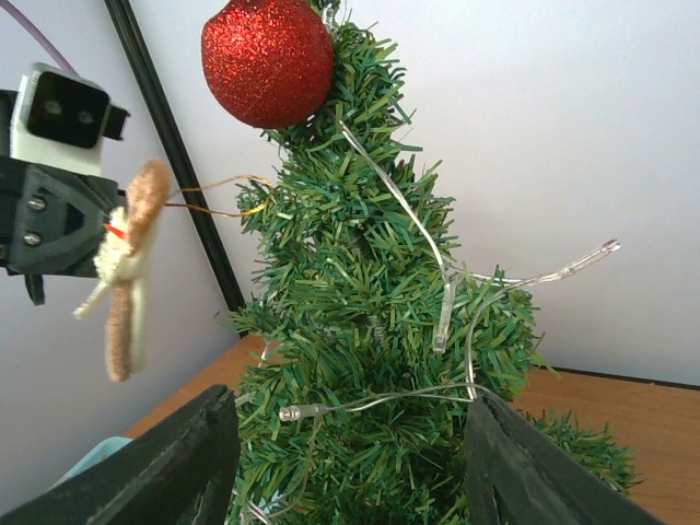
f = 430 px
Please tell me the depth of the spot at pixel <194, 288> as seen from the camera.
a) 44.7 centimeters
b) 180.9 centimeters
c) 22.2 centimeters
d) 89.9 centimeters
d) 89.9 centimeters
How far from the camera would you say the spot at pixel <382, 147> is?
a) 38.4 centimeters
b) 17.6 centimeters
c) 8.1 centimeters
b) 17.6 centimeters
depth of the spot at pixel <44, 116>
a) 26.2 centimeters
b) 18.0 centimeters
a) 26.2 centimeters
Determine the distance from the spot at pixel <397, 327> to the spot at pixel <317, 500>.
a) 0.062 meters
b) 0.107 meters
b) 0.107 meters
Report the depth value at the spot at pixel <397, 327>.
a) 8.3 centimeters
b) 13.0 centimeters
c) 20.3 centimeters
c) 20.3 centimeters
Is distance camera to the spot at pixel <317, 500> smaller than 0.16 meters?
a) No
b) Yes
a) No
